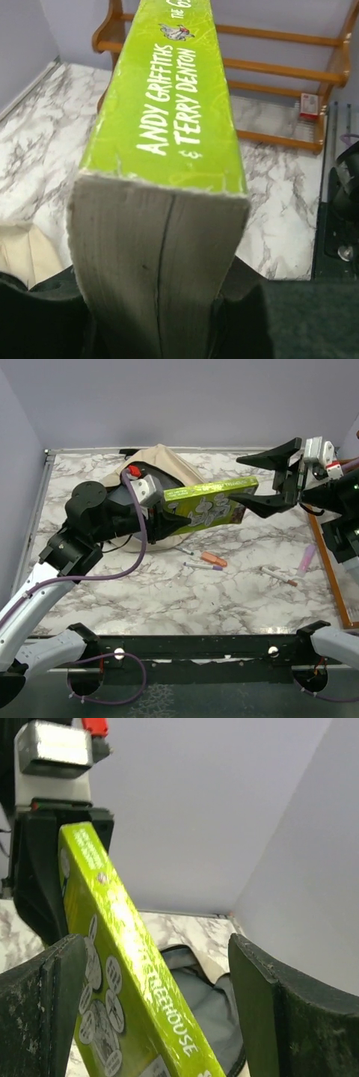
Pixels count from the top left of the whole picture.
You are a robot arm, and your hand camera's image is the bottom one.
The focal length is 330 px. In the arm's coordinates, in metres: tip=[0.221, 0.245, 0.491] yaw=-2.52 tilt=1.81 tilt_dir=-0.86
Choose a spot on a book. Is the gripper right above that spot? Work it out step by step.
Book: pixel (125, 964)
Going straight down, the gripper lands at: (131, 994)
Error right in the image ≈ -0.007 m
Error up in the image ≈ 0.010 m
Image right, in the arm's axes = (cos(yaw), sin(yaw)) = (cos(-2.52), sin(-2.52)) = (-0.813, -0.582)
Image up, in the arm's axes = (-sin(yaw), cos(yaw)) = (0.582, -0.813)
Move = error right * image right + error up * image up = -0.007 * (-0.813, -0.582) + 0.010 * (0.582, -0.813) = (0.012, -0.004) m
Goal = tip + move = (0.221, 0.245) + (0.012, -0.004) = (0.233, 0.241) m
Length of the move = sqrt(0.012^2 + (-0.004)^2) = 0.013 m
Lined up (within 0.02 m)? 0.013 < 0.02, so yes
